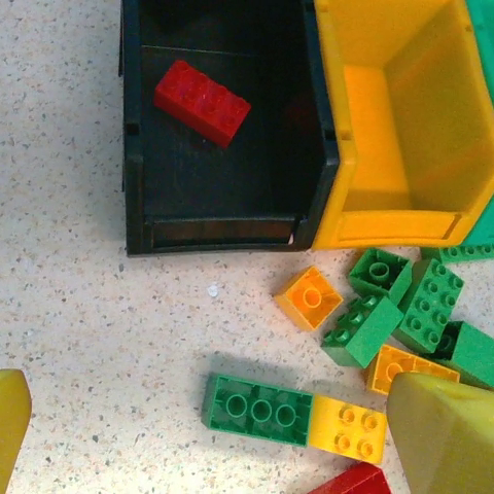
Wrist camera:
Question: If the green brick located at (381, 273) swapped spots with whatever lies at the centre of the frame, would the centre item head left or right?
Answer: Right

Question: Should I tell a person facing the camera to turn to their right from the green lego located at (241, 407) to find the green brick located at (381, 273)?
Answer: No

